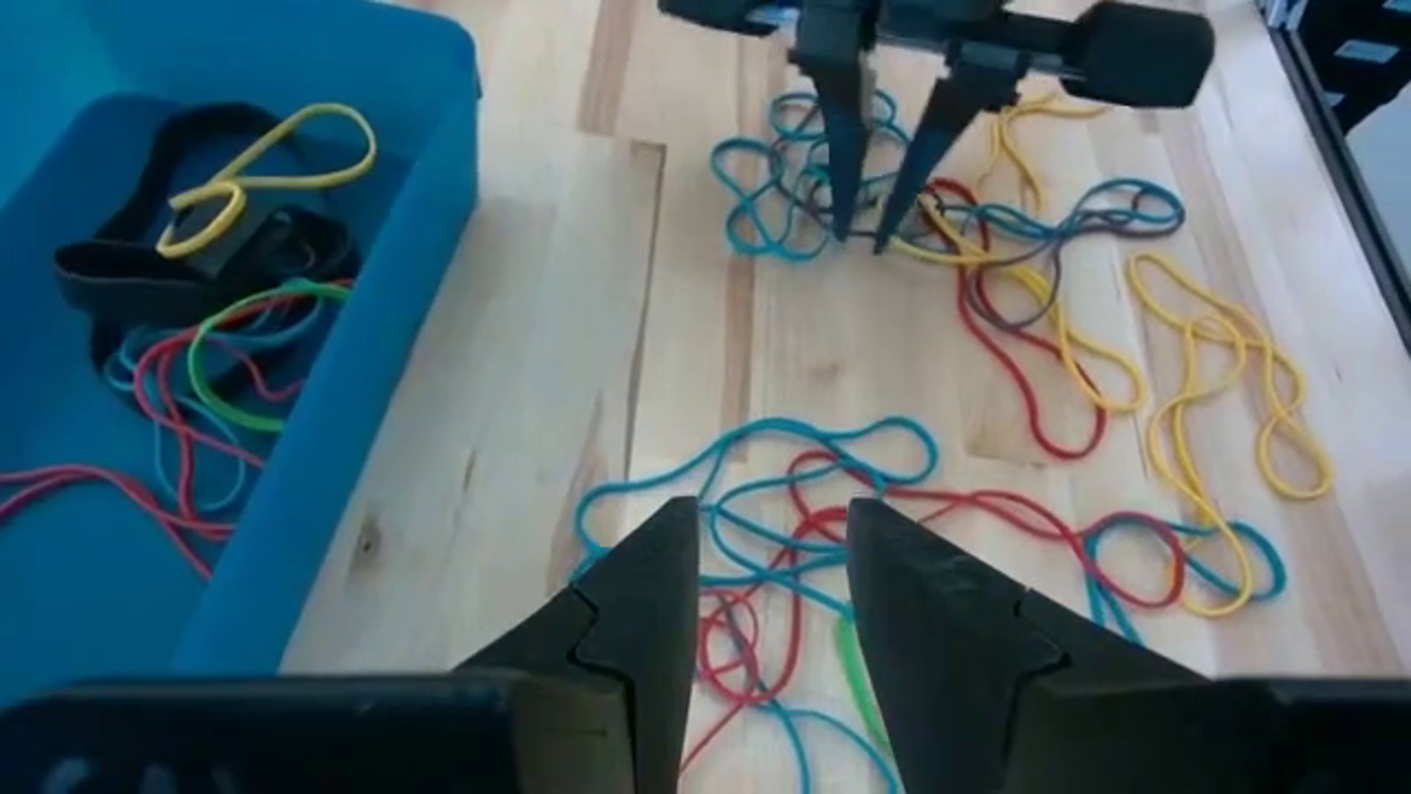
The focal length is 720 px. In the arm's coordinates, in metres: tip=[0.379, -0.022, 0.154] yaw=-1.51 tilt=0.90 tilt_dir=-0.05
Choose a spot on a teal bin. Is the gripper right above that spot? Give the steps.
Teal bin: at (111, 62)
Going straight down, the gripper lands at: (680, 688)
Gap right in the image ≈ -0.246 m
Gap up in the image ≈ 0.229 m
Image right, in the arm's axes = (cos(yaw), sin(yaw)) = (cos(-1.51), sin(-1.51)) = (0.061, -0.998)
Image up, in the arm's axes = (-sin(yaw), cos(yaw)) = (0.998, 0.061)
Move = gap right × image right + gap up × image up = -0.246 × (0.061, -0.998) + 0.229 × (0.998, 0.061) = (0.214, 0.259) m
New position = tip + move = (0.379, -0.022) + (0.214, 0.259) = (0.593, 0.237) m
Length of the move = √(0.214² + 0.259²) = 0.336 m
Lined up (within 0.02 m)? 0.336 ≥ 0.02, so no
